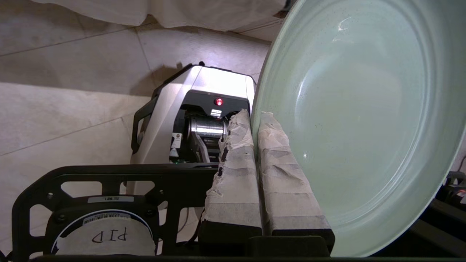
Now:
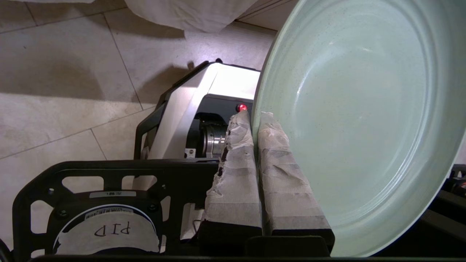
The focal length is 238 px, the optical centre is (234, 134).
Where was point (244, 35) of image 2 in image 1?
[244, 45]
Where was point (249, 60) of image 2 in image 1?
[247, 65]
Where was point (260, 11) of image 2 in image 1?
[256, 30]
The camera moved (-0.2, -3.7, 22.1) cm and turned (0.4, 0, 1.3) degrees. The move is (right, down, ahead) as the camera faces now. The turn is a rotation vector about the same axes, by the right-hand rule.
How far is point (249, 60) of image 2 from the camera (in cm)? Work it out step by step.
In image 1: (247, 65)
Lens distortion: small
Without the rotation = (247, 65) rotated by (-0.4, 0, -1.3) degrees = (245, 67)
Shift in y = 67 − 60 = 7 px, too small to triangulate
Depth ≈ 95.9 cm
